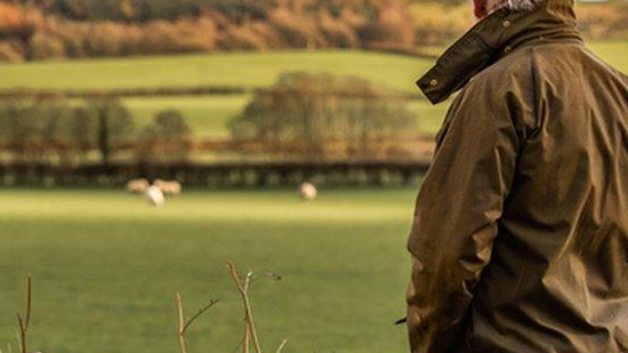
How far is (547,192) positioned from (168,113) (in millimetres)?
62649

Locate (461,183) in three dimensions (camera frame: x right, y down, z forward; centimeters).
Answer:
(27, 1, 277)

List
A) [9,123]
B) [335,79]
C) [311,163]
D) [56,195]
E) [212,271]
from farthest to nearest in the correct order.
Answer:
1. [335,79]
2. [9,123]
3. [311,163]
4. [56,195]
5. [212,271]

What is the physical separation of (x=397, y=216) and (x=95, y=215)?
612 centimetres

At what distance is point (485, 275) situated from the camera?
286 cm

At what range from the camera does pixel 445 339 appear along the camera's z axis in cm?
286

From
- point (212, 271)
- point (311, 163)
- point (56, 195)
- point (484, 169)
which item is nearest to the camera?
point (484, 169)

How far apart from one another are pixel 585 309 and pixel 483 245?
289 millimetres

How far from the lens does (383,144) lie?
2812 inches

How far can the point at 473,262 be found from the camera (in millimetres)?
2771

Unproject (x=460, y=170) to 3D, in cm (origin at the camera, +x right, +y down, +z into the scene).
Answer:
(27, -1, 278)

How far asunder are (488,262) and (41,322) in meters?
10.6

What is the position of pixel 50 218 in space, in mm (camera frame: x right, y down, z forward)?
(-5054, 810, 28681)

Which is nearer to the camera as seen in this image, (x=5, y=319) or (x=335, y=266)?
(x=5, y=319)

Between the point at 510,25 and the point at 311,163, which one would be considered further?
the point at 311,163

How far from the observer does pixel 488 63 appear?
9.86 feet

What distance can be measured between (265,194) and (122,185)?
7.83m

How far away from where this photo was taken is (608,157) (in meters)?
3.00

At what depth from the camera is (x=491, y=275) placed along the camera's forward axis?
2861mm

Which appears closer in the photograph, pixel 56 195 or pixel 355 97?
pixel 56 195

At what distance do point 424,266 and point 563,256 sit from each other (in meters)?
0.31

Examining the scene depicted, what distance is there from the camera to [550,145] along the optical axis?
2869mm

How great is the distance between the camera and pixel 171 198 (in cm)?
3834
